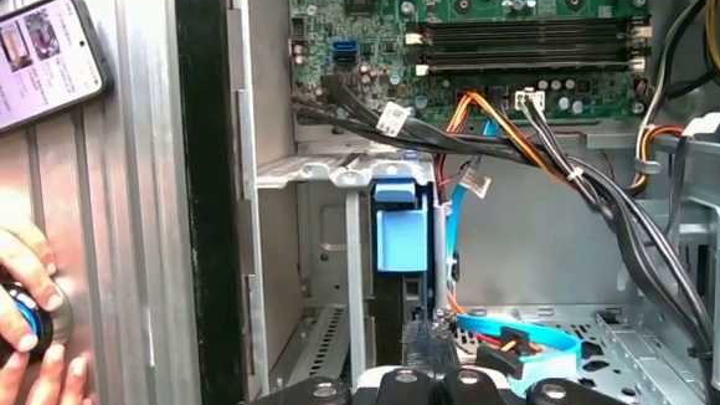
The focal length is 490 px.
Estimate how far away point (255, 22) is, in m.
0.278
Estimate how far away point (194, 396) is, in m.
0.392
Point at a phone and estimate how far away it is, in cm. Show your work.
Location: (50, 57)
Edges: (20, 8), (58, 110)
Apparent size = √((58 − 20)² + (110 − 8)²) = 109 px
Real size ≈ 7.8 cm
Distance from the camera = focal length × real size / apparent size = 490 × 7.8 / 109 = 35.1 cm
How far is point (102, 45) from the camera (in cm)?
36.5
